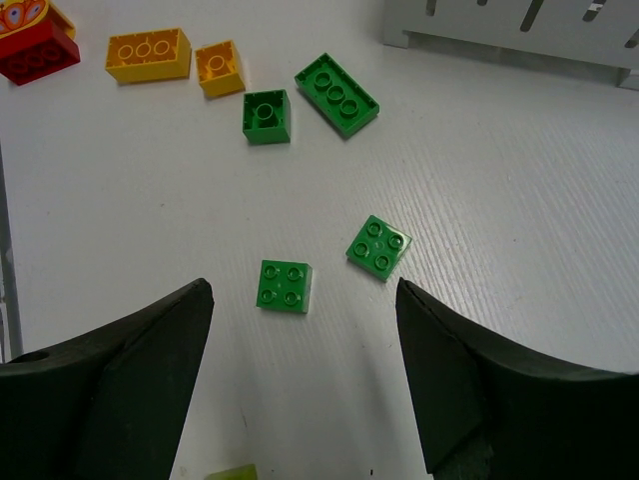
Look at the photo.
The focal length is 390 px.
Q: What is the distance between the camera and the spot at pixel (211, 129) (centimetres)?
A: 31
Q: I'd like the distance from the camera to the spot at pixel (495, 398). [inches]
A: 3
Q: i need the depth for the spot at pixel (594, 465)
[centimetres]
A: 5
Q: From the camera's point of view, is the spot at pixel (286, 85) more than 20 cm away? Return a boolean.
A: True
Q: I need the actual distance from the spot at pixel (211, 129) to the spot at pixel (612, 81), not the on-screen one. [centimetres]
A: 30
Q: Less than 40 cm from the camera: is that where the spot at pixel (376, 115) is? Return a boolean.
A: True
